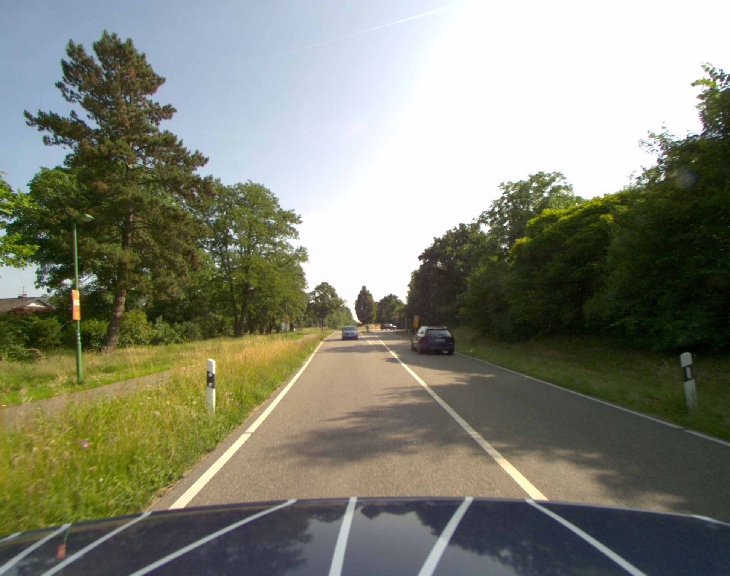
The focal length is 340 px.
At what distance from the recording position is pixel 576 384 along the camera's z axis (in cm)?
935

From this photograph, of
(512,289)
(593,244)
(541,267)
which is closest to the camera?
(593,244)

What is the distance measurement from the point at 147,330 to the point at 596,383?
26.7 meters

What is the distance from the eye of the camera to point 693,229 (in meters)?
10.4

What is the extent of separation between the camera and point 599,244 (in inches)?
539

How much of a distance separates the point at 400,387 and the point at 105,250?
1376cm

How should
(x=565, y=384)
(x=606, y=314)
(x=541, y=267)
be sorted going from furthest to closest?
(x=541, y=267), (x=606, y=314), (x=565, y=384)

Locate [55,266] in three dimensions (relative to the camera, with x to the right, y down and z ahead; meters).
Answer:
(-22.42, -1.52, 24.37)

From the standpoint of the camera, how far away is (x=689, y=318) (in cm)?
925

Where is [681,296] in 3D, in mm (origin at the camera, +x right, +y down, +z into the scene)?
(8830, 283, 9921)

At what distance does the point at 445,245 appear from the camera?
42447 millimetres

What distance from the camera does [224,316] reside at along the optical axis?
136 ft

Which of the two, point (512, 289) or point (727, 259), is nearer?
point (727, 259)

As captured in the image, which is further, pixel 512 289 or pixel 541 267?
pixel 512 289

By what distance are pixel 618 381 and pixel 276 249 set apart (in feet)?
127

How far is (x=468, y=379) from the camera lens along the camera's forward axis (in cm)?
1023

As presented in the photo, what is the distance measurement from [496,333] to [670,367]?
13752 millimetres

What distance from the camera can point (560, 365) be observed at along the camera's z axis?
13.7 meters

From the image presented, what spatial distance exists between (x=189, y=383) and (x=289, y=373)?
15.3ft

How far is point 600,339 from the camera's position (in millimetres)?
14989

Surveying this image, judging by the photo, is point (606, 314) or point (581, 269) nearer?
point (606, 314)

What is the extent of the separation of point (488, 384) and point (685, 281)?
607 centimetres

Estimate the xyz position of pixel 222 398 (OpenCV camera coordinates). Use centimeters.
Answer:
(-252, 196, 578)
